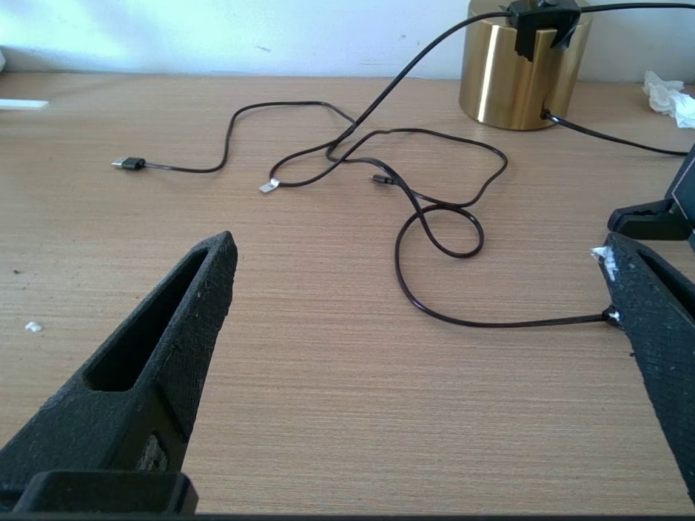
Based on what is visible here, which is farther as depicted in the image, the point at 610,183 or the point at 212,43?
the point at 212,43

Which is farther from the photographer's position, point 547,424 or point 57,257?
point 57,257

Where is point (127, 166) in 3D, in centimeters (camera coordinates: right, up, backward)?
(-21.1, 9.1, -47.9)

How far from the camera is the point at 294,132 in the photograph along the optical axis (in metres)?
0.517

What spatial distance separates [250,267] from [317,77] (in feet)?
1.047

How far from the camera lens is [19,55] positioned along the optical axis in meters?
0.622

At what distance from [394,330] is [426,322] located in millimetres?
24

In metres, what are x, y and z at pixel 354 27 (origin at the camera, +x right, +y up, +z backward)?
(0.009, 0.271, -0.556)

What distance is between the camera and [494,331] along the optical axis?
1.091 feet

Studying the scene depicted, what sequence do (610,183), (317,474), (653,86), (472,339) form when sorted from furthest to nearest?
(653,86)
(610,183)
(472,339)
(317,474)

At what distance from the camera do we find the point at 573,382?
0.990 feet

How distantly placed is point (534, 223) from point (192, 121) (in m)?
0.376

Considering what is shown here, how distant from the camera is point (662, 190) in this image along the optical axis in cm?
42.6

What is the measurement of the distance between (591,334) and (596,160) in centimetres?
21.7

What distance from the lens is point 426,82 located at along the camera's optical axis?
0.581 meters

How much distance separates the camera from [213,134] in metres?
0.520

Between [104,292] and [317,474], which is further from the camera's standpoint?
[104,292]

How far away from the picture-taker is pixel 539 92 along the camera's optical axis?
0.465 m

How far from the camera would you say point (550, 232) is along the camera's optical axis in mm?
396

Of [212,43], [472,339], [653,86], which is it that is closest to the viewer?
[472,339]

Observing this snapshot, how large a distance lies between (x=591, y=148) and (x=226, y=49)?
1.427ft

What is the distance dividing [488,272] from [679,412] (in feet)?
0.953

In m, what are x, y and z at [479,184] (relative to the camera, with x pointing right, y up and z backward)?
(0.124, 0.072, -0.444)
